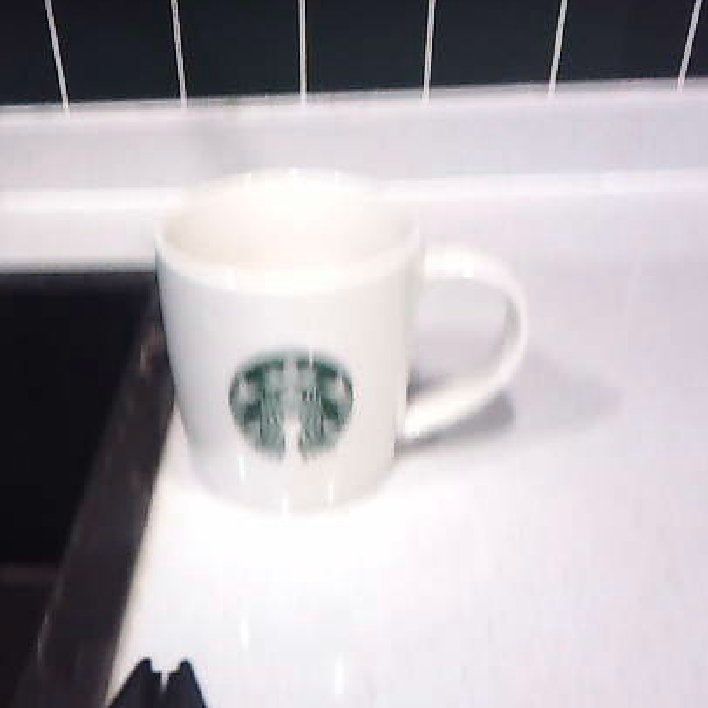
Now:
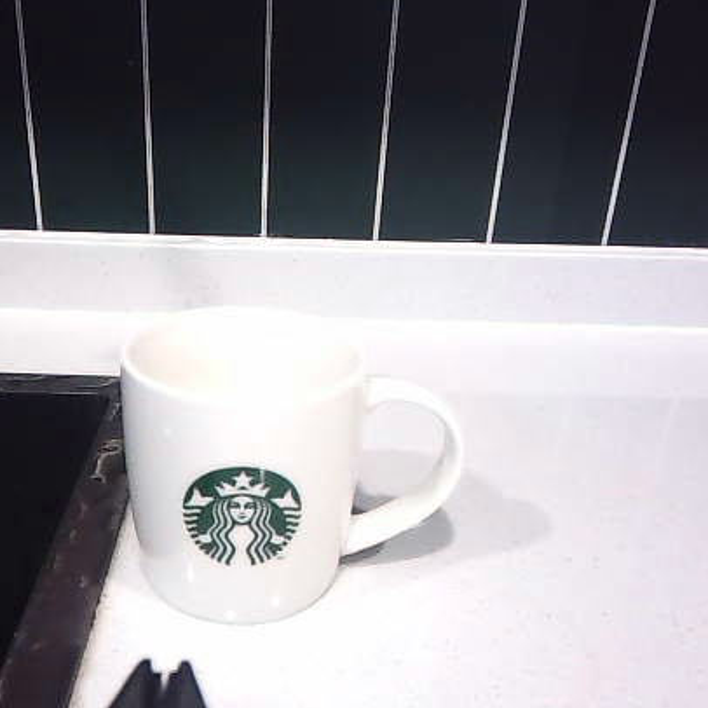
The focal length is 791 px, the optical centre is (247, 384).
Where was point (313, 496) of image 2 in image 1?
[365, 381]
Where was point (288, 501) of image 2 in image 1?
[339, 387]
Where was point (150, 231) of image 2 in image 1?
[181, 97]
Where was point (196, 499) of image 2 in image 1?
[242, 388]
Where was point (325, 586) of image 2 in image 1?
[381, 474]
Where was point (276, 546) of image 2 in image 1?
[327, 435]
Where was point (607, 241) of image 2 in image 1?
[687, 72]
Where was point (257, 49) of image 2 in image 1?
out of view
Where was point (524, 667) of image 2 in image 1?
[592, 552]
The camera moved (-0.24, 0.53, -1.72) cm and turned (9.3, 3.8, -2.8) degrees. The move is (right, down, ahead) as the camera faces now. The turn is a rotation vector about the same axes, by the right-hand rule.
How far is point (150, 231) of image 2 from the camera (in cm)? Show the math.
Same point in image 1: (181, 97)
Lens distortion: small
With the camera's turn undone = (181, 97) rotated by (-9.3, -3.8, 2.8) degrees = (142, 230)
Disparity in x = 142 − 150 = -8 px, too small to triangulate
Depth ≈ 54.8 cm
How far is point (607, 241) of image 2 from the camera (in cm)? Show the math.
Same point in image 1: (687, 72)
Lens distortion: small
With the camera's turn undone = (687, 72) rotated by (-9.3, -3.8, 2.8) degrees = (613, 239)
Disparity in x = 613 − 607 = 6 px, too small to triangulate
Depth ≈ 54.3 cm
